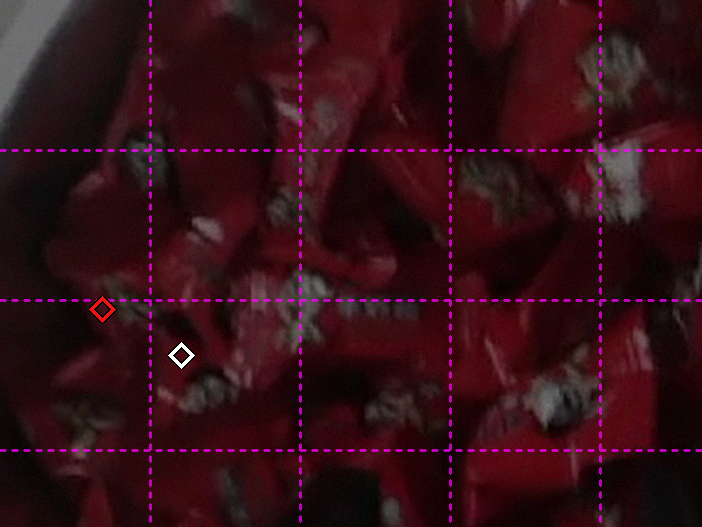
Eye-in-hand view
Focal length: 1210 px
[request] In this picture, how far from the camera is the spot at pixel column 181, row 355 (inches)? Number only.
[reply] 8.8
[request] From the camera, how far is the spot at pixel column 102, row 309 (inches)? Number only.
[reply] 9.0
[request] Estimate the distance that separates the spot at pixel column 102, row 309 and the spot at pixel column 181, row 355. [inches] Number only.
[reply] 0.7
